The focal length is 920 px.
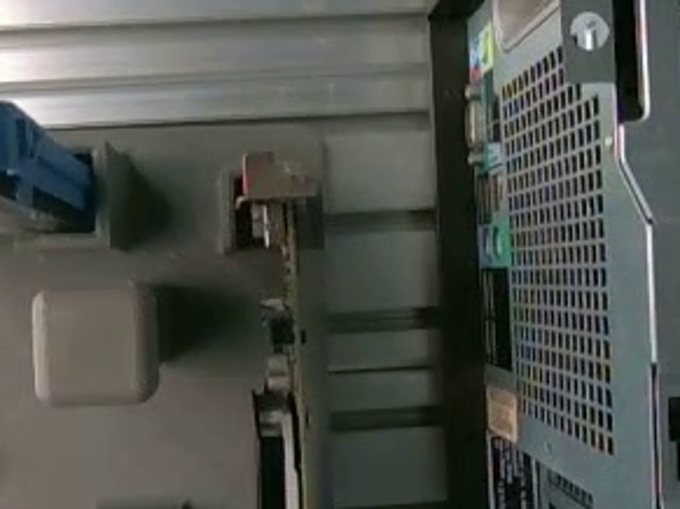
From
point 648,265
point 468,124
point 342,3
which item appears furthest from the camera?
point 342,3

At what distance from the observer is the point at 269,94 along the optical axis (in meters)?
0.370

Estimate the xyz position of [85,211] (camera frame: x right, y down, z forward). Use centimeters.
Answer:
(-8.8, -1.5, 31.6)

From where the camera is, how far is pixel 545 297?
283 millimetres

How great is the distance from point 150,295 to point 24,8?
7.47 inches

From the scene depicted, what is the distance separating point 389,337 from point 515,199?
8.8cm

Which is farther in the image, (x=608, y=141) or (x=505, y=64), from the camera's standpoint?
(x=505, y=64)

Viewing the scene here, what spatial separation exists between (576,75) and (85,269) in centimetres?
20.9

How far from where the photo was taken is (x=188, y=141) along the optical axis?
36.3cm

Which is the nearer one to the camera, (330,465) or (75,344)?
(75,344)

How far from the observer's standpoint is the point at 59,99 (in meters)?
0.362

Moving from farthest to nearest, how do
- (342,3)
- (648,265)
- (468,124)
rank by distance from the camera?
(342,3)
(468,124)
(648,265)

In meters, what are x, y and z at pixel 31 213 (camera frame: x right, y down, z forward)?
(-0.088, -0.012, 0.261)

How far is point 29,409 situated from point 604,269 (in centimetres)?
22.7

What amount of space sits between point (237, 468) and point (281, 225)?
0.123 metres

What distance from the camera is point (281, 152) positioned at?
0.366m

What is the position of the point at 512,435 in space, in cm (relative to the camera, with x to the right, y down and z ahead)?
(6.0, 6.4, 32.2)

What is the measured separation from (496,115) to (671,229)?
127mm

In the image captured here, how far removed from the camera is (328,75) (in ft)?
1.221

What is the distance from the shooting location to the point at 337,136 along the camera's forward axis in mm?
372

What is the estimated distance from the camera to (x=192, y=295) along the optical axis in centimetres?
36.1

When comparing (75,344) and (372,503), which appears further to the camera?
(372,503)

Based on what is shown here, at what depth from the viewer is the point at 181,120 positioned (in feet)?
1.201
